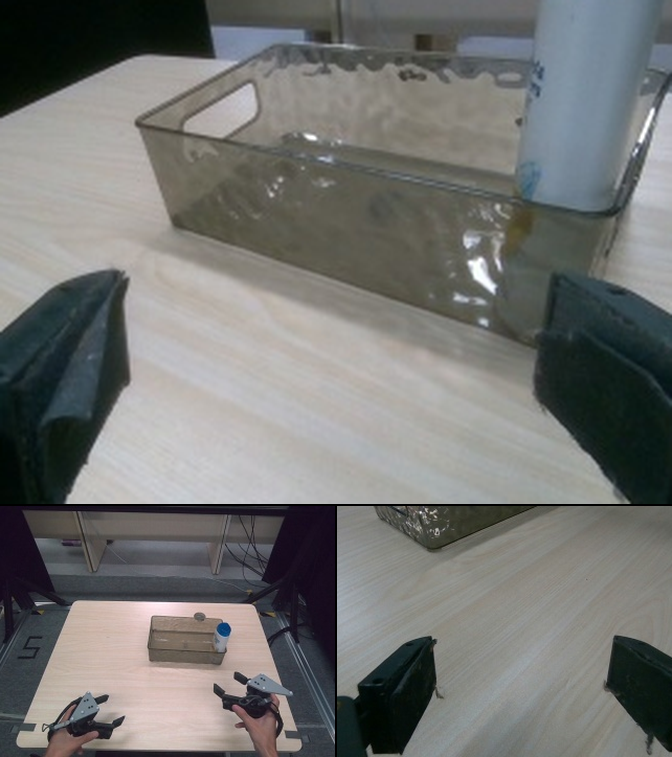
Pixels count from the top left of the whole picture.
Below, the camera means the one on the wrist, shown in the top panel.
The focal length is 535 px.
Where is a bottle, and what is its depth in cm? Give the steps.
Position in the image: (590, 82)
Edges: (537, 68), (639, 92)
Apparent size = √((639 − 537)² + (92 − 68)²) = 105 px
Actual size ≈ 3.3 cm
Distance from the camera = focal length × actual size / apparent size = 535 × 3.3 / 105 = 16.8 cm
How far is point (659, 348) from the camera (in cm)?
7.0
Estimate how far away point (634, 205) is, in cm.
31.7
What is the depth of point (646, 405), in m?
0.071
